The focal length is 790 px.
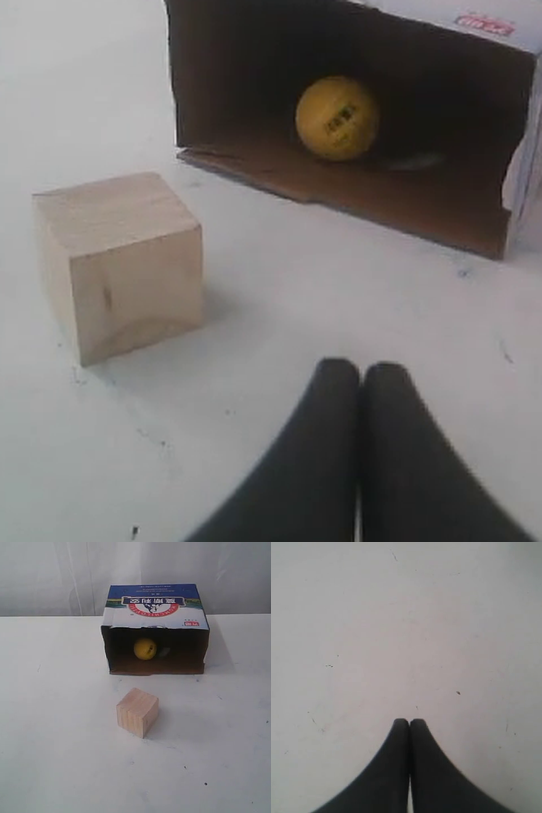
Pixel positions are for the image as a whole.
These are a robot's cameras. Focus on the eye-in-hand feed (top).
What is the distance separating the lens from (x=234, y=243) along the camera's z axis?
1.546 ft

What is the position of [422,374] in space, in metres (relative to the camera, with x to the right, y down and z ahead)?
(0.074, 0.050, 0.384)

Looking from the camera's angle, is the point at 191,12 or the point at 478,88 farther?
the point at 478,88

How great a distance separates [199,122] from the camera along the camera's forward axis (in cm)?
54.9

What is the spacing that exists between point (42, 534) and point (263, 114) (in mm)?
362

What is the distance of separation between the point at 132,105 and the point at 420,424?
55.9cm

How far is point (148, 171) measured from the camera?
1.767 feet

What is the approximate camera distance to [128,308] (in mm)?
380

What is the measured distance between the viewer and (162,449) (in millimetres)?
348

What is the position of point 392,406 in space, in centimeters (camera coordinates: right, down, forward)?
(1.5, 1.7, 10.1)

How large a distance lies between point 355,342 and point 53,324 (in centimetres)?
15.0

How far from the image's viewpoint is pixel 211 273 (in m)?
0.447

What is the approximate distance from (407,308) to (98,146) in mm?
262

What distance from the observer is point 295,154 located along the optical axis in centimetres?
54.9

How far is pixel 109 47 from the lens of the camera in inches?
28.16

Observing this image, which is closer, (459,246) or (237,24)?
(459,246)

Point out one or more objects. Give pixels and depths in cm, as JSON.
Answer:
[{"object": "light wooden cube", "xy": [117, 266], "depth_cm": 36.4}, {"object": "yellow tennis ball", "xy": [337, 121], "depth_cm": 51.4}]

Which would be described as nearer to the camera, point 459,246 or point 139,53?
point 459,246
